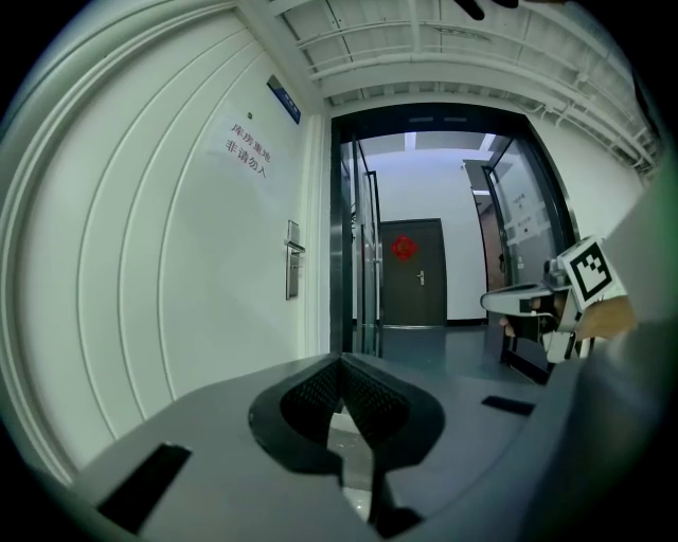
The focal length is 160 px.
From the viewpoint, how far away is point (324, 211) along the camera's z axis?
94.7cm

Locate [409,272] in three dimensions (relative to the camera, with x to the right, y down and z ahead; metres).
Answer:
(1.565, 0.023, 3.333)

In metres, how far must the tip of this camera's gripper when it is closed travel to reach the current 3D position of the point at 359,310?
0.880

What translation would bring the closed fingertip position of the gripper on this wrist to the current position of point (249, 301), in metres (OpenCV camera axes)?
(-0.277, 0.037, 0.336)

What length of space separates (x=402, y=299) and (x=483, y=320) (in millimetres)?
1998

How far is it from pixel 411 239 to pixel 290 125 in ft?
10.930

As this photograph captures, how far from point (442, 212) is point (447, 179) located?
98.0cm

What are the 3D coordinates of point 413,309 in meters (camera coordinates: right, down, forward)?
(1.647, 0.833, 3.248)

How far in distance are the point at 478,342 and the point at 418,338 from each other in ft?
3.552

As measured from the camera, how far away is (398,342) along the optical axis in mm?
2618

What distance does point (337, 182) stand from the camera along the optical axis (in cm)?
104.6

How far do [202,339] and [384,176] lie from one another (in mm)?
4497

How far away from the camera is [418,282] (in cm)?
326.5

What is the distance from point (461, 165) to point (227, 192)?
17.016 ft

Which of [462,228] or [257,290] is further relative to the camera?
[462,228]

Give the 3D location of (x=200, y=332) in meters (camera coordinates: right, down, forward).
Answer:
(-0.320, 0.144, 0.292)

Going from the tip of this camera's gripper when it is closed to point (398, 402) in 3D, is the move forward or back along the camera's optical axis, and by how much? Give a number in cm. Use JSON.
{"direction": "back", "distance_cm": 5.3}

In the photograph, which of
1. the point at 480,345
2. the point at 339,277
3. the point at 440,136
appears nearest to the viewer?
the point at 339,277

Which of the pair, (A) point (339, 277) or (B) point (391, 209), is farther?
(B) point (391, 209)

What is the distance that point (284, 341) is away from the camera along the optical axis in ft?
1.908

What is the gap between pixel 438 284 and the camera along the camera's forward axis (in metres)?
3.146

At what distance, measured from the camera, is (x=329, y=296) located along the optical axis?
96.6 cm

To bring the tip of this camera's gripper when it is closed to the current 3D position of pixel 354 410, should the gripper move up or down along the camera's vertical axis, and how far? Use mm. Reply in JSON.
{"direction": "down", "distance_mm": 35}

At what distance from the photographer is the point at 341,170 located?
3.482ft

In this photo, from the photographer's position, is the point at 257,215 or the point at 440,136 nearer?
the point at 257,215

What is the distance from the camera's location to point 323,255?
0.908m

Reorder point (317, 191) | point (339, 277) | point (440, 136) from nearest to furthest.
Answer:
point (317, 191)
point (339, 277)
point (440, 136)
